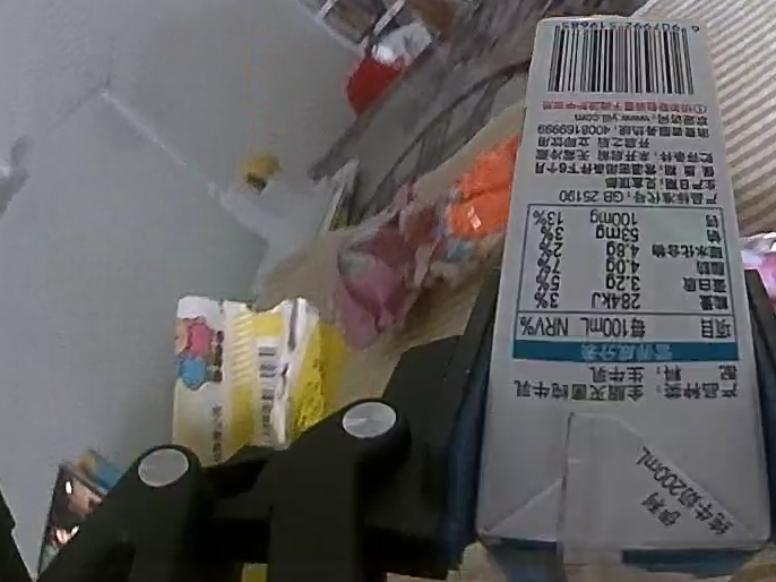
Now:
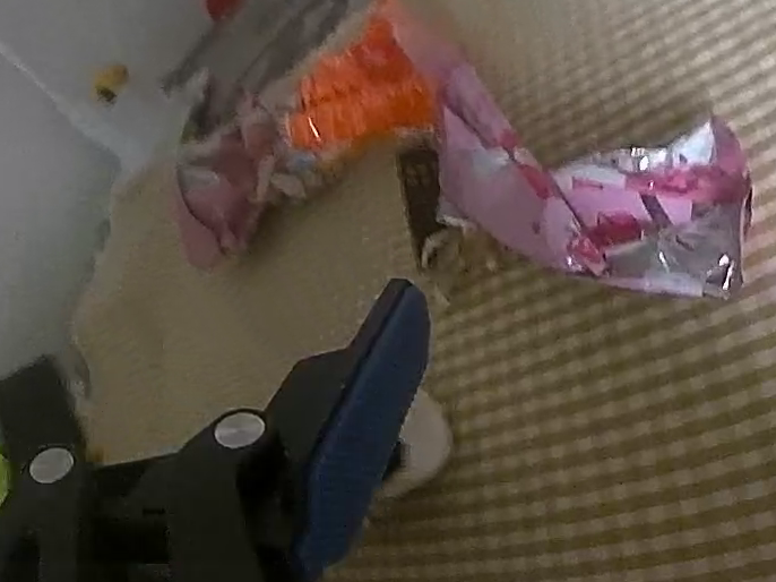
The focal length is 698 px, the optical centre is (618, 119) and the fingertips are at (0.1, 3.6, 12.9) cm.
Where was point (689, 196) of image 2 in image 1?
out of view
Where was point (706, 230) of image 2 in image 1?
out of view
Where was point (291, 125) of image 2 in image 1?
[452, 215]
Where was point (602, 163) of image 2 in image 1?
[741, 246]
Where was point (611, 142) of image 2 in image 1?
[750, 226]
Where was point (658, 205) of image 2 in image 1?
out of view
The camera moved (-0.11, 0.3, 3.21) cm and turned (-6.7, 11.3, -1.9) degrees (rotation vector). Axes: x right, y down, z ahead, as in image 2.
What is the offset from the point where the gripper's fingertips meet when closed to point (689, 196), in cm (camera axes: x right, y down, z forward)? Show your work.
Match in image 1: out of view, so can't triangulate
Estimated depth ≈ 24.1 cm
Right of the camera = (x − centre x) × depth / focal length = (689 − 618) × 24.1 / 698 = 2.5 cm
Down from the camera = (y − centre y) × depth / focal length = (196 − 119) × 24.1 / 698 = 2.7 cm
From the fingertips = (right, down, depth) − fingertips = (2.5, 2.7, 24.1) − (0.1, 3.6, 12.9) = (2.4, -0.9, 11.2) cm
Between the fingers? no
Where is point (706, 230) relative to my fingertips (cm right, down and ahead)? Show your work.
Match in image 1: out of view, so can't triangulate
Estimated depth ≈ 23.1 cm
Right of the camera = (x − centre x) × depth / focal length = (706 − 618) × 23.1 / 698 = 2.9 cm
Down from the camera = (y − centre y) × depth / focal length = (230 − 119) × 23.1 / 698 = 3.7 cm
From the fingertips = (right, down, depth) − fingertips = (2.9, 3.7, 23.1) − (0.1, 3.6, 12.9) = (2.8, 0.1, 10.2) cm
Between the fingers? no
